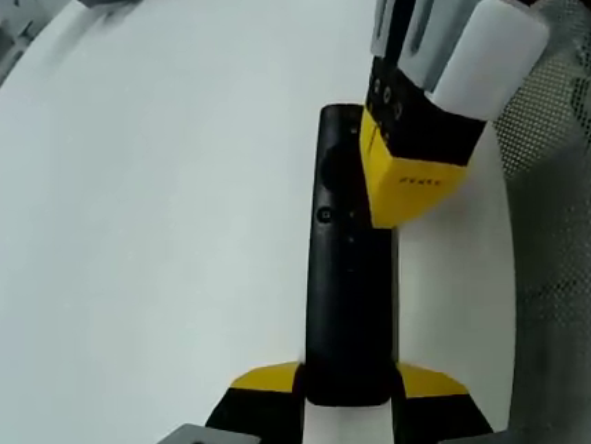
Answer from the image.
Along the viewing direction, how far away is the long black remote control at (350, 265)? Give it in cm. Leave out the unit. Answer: 13.0
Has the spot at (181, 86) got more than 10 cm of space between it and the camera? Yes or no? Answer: yes
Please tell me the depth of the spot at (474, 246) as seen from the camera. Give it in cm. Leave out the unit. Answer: 13.0
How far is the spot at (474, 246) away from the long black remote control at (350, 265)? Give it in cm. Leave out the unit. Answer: 6.7
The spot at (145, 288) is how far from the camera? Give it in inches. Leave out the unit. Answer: 6.1
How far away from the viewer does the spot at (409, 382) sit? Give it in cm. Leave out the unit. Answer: 8.4
